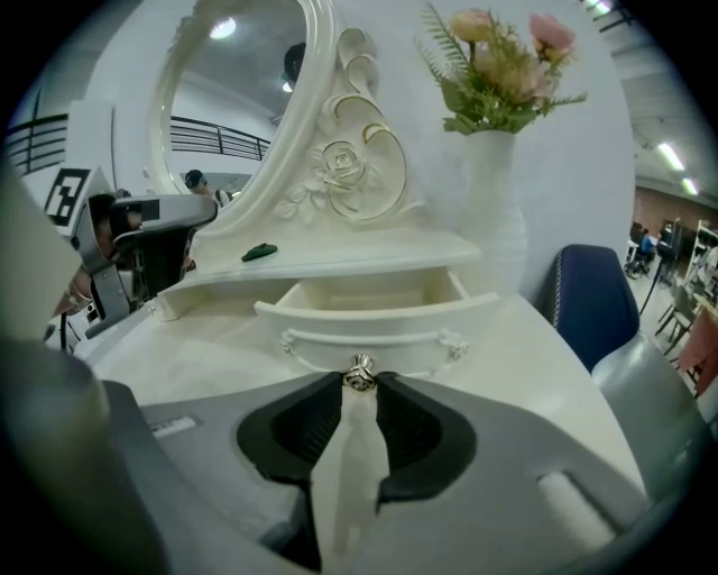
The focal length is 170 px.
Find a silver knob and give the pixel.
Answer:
(360, 374)

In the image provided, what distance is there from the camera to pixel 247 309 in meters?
0.272

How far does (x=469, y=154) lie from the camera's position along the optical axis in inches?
5.84

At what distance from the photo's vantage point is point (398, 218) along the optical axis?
0.760 ft

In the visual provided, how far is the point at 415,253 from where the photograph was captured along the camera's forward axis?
134 millimetres

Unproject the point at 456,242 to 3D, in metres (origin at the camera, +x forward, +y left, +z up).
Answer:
(0.156, -0.096, 0.047)

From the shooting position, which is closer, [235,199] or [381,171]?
[381,171]

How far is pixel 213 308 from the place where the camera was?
294mm

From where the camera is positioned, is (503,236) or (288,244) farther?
(288,244)

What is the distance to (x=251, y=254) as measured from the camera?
207mm

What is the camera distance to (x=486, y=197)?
15.1cm

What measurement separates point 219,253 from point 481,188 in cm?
46.8

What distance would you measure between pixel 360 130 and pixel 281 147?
0.381ft

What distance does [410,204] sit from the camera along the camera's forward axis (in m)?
0.219

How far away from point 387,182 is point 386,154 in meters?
0.038

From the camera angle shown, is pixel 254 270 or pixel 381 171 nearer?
pixel 254 270

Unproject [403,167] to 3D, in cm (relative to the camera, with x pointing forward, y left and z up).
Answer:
(19.4, -5.5, 15.9)

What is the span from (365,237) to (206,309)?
373mm
